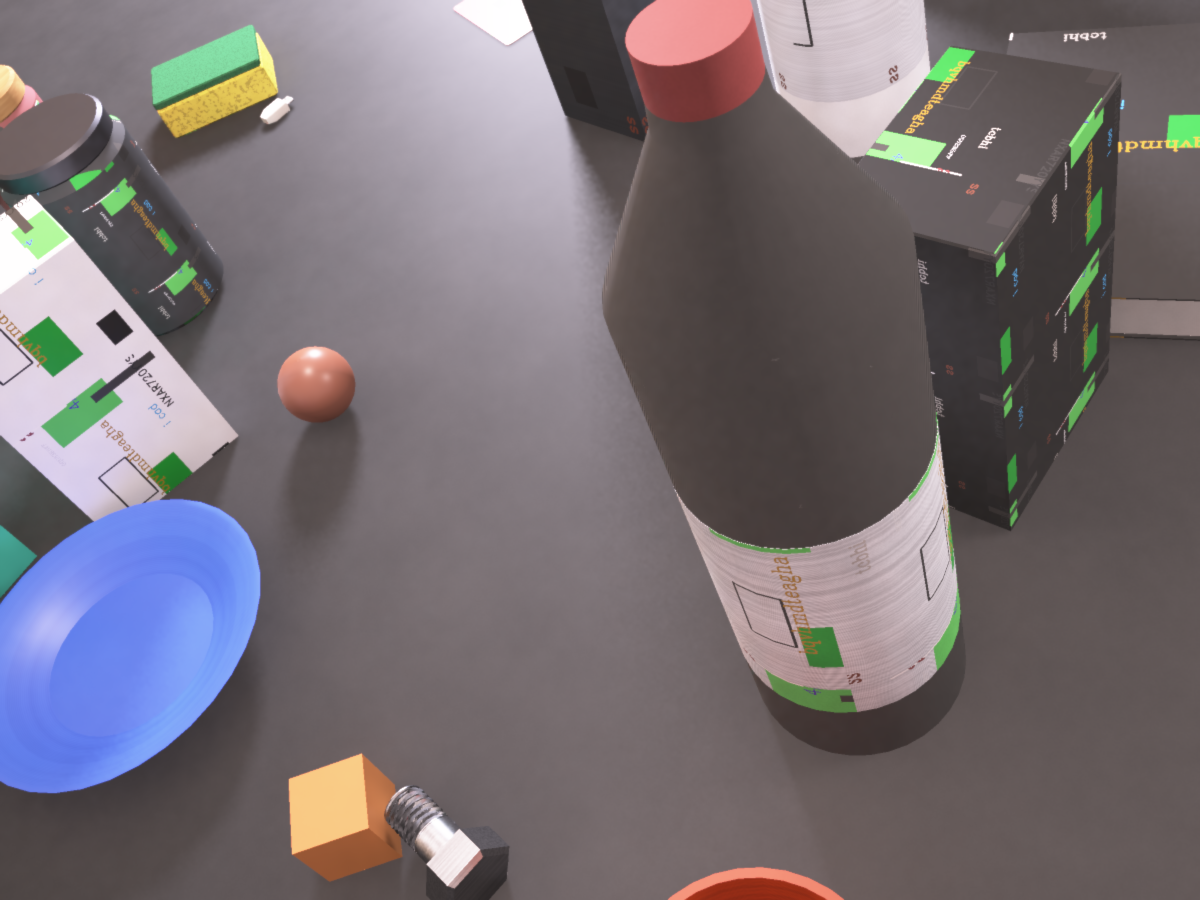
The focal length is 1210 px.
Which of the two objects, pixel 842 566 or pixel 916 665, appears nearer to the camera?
pixel 842 566

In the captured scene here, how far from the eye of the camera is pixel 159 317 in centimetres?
77.2

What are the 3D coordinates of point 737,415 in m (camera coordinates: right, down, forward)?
(0.037, -0.009, 0.323)

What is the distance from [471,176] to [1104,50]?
38.6cm

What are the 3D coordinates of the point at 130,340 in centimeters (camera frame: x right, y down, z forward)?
(-24.6, -5.7, 63.6)

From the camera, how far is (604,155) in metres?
0.77

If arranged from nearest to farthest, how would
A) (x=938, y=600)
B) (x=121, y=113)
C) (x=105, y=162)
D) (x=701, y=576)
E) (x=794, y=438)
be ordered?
(x=794, y=438) < (x=938, y=600) < (x=701, y=576) < (x=105, y=162) < (x=121, y=113)

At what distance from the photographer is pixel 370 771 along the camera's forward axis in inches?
20.35

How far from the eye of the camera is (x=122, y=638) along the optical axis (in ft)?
2.08

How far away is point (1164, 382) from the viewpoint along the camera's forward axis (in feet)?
1.81

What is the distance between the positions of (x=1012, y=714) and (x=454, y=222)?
0.46m

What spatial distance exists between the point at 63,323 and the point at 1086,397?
1.619 feet

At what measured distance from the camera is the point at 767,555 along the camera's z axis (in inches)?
14.86

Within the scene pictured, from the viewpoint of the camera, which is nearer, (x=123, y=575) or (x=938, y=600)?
(x=938, y=600)

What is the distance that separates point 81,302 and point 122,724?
8.31 inches

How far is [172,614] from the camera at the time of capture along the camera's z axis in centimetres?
63.5

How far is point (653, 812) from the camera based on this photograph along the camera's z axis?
0.50 meters

